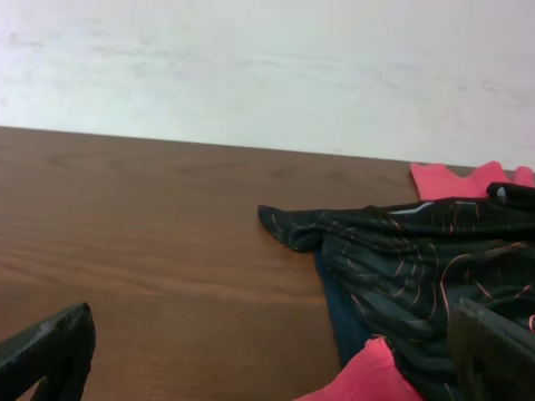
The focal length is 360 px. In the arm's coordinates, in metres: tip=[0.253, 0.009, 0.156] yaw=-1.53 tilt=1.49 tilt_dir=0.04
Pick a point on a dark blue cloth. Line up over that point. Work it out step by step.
Dark blue cloth: pixel (351, 330)
Spot straight below the gripper: below the picture
Offset right in the picture: about 0.077 m
Offset up in the picture: about 0.141 m
Picture right, in the arm's axes = (cos(yaw), sin(yaw)) = (cos(-1.53), sin(-1.53)) = (0.041, -0.999)
Picture up, in the arm's axes = (-sin(yaw), cos(yaw)) = (0.999, 0.041)
Move = offset right * picture right + offset up * picture up = 0.077 * (0.041, -0.999) + 0.141 * (0.999, 0.041) = (0.144, -0.071) m
New position = tip + move = (0.253, 0.009) + (0.144, -0.071) = (0.397, -0.062) m
Distance to move = sqrt(0.144^2 + (-0.071)^2) = 0.161 m
Lined up to begin with (within 0.02 m)? 0.161 >= 0.02, so no
